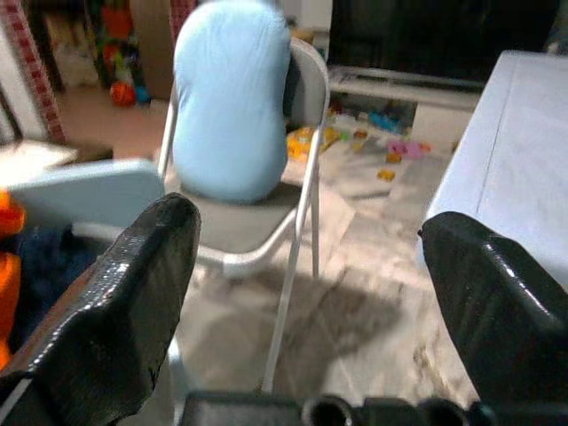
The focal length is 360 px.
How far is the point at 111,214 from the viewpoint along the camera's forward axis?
1.735 feet

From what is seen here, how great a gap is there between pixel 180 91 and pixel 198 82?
0.065 metres

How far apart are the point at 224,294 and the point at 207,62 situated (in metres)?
0.690

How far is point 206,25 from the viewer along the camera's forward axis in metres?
0.821

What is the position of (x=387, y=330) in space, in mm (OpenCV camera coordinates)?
(299, 350, 1046)

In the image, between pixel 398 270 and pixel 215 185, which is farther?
pixel 398 270

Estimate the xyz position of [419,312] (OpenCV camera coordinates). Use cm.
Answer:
(41.1, 31.4, 109.8)

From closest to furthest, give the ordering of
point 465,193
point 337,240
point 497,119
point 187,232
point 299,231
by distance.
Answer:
point 187,232
point 465,193
point 497,119
point 299,231
point 337,240

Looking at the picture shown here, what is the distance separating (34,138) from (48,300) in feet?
3.265

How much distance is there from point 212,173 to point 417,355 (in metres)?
0.726

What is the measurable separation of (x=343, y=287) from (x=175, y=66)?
32.08 inches

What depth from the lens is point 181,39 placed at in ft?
2.792

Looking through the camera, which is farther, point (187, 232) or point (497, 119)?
point (497, 119)

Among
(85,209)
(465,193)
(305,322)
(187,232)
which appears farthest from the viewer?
(305,322)

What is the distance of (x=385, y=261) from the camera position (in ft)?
4.218

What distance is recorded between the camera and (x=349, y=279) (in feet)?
3.976

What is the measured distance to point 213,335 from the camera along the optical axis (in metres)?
1.026

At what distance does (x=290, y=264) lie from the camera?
855 millimetres

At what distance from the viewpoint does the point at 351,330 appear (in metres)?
1.045

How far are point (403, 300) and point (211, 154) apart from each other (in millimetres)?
744

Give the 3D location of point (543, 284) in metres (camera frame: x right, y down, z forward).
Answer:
(0.047, 0.014, 0.066)

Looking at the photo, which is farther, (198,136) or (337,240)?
(337,240)

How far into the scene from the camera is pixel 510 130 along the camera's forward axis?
38.2 centimetres
